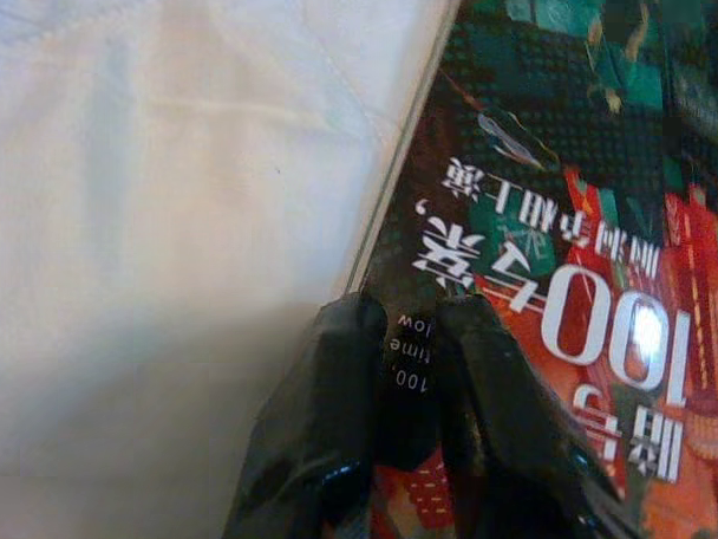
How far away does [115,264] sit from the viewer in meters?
0.094

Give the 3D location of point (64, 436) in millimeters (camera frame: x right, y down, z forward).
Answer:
(-53, 30, 86)

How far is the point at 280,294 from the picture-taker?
0.102 m

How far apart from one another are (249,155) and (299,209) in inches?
0.64

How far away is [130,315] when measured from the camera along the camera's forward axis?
3.66 inches

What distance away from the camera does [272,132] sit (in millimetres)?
109

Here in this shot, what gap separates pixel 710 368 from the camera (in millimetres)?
122

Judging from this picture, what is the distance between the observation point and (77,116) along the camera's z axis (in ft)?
0.321

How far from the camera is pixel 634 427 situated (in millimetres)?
112

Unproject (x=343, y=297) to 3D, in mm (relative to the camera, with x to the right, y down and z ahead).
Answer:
(-3, 6, 99)

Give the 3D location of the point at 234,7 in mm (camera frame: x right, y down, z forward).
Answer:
(-30, -62, 114)

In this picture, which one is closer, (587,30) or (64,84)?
(64,84)

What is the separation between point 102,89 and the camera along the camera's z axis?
10.1 cm

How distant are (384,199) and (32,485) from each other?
8.7 centimetres

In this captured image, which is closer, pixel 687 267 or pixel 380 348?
pixel 380 348

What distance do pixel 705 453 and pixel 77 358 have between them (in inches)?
5.57

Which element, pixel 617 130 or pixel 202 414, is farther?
pixel 617 130

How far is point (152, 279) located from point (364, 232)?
45mm

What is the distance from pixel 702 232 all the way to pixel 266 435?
132mm

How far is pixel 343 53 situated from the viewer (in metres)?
0.118
